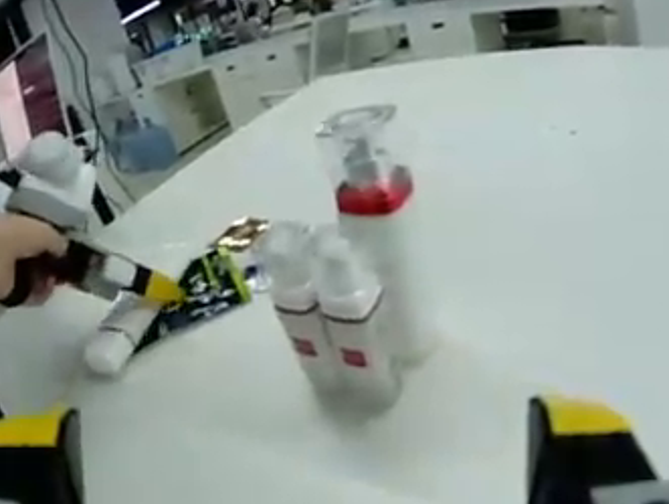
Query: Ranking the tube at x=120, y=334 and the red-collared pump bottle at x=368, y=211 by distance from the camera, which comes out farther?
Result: tube
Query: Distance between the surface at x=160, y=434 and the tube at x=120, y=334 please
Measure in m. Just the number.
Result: 0.112
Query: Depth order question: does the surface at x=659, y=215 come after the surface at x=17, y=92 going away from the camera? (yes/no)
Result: no
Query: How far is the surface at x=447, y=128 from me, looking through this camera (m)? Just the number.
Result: 0.609
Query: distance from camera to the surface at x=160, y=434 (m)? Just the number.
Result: 0.276
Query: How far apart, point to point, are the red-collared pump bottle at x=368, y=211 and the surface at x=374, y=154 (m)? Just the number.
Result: 0.030
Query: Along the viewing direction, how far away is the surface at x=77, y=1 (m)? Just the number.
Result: 3.468
